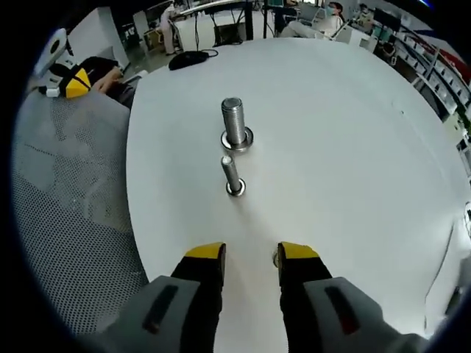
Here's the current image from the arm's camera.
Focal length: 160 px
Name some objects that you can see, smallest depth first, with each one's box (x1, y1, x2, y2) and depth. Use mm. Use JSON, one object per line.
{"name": "silver metal bolt", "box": [221, 156, 246, 197], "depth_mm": 144}
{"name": "silver metal bolt", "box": [222, 97, 253, 151], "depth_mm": 159}
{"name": "black computer mouse", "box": [169, 51, 209, 71], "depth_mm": 302}

